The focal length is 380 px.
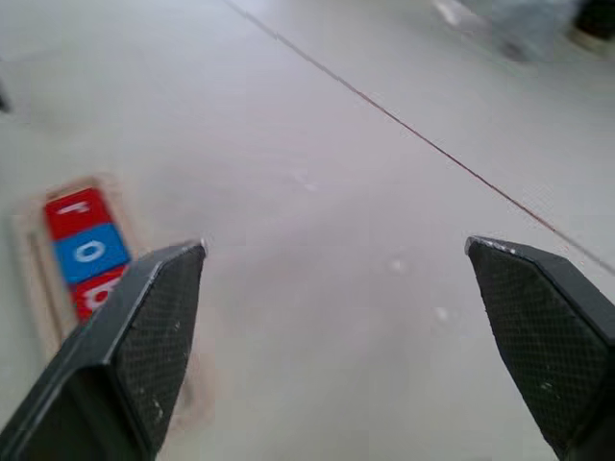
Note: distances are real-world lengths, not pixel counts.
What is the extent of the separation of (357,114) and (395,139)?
4.0cm

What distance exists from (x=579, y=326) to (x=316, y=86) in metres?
0.309

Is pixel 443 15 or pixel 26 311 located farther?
pixel 443 15

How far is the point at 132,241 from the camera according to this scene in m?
0.230

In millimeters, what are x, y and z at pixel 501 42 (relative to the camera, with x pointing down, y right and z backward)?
(-194, 205, -387)

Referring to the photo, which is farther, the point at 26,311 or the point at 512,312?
the point at 26,311

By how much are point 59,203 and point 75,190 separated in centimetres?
2.5

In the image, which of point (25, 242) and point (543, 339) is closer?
point (543, 339)

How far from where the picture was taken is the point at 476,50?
394 millimetres

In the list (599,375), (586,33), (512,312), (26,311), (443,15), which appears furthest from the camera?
(443,15)

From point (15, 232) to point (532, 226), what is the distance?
327 mm

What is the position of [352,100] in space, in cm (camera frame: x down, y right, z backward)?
(-11.0, 4.2, -32.2)

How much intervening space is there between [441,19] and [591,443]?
475 mm

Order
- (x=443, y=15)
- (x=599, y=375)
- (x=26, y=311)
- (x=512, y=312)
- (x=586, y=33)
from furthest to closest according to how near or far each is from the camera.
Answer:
(x=443, y=15) > (x=586, y=33) > (x=26, y=311) > (x=512, y=312) > (x=599, y=375)

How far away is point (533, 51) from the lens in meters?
0.365

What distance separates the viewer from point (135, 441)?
0.209ft

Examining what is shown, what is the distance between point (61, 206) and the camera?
0.740 feet

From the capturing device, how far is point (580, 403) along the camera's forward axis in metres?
0.062

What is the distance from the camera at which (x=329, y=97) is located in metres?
0.323

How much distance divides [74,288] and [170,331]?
152 mm

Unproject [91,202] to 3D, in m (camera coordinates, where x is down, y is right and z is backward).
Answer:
(-0.017, -0.129, -0.230)

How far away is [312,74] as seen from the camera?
0.345 meters

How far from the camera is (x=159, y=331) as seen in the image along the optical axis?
0.227 ft
